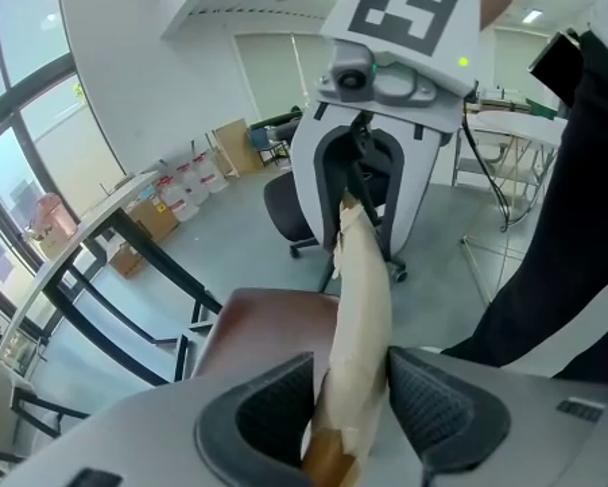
The surface at <421, 310> — depth in mm? Answer in JSON.
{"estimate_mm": 702}
Between the surface at <491, 271> and the surface at <401, 92>, how far is it in mm? Answer in JSON.
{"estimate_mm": 1003}
quick q: the surface at <390, 87> under 76 mm from the cam? Answer in JSON.
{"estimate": false}
Estimate the distance that separates the surface at <390, 87> and the surface at <237, 122>. Report lengths in mm. Answer in JSON.
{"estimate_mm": 3808}
Determine whether the surface at <457, 325> or the surface at <263, 230> is closer to the camera. Answer in JSON.
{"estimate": "surface at <457, 325>"}
Report the depth value at the surface at <491, 271>. Report lengths in mm. Answer in JSON.
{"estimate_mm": 678}
camera to the surface at <401, 92> distance pls
Report lengths in mm. Answer in JSON.
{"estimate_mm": 105}
Distance of the surface at <237, 122> from the lens in mm? Answer in JSON.
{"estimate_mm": 3176}
